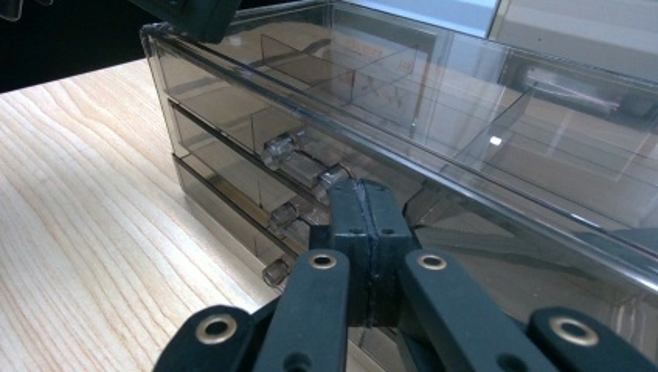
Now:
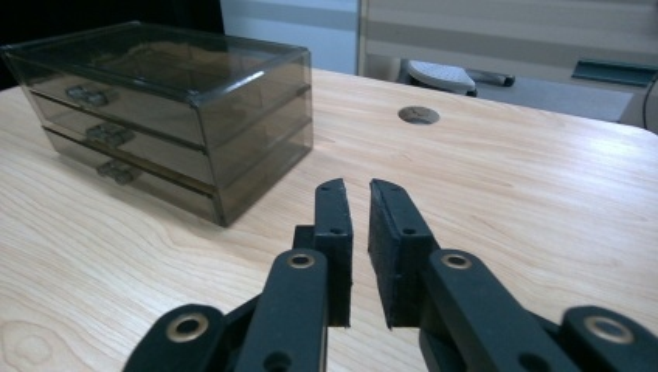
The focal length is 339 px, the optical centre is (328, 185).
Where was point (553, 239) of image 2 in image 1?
out of view
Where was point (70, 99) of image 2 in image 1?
[247, 144]
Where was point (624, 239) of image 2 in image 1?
out of view
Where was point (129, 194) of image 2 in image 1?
hidden
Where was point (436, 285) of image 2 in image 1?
on the gripper
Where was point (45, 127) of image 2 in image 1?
[177, 157]
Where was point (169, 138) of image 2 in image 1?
hidden
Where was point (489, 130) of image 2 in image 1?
out of view
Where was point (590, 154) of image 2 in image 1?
out of view
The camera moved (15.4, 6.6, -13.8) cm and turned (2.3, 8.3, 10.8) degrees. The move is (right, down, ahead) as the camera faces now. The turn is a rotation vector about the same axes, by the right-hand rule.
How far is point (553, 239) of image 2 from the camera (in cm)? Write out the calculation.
Match in image 1: out of view, so can't triangulate
Estimated depth ~ 24.9 cm
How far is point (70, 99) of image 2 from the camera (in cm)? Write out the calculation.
Match in image 1: (247, 144)
Lens distortion: small
Corrected for the turn = (247, 144) rotated by (-2.3, -8.3, -10.8) degrees = (188, 177)
Parallax in x = 188 - 70 = 118 px
Pixels from centre = 188 - 328 = -140 px
Depth = (focal length * move right - pixels from centre * move ahead) / parallax = (339 * 15.4 - (-140) * (-13.8)) / 118 = (5220.6 - 1932) / 118 = 3288.6 / 118 = 27.9 cm
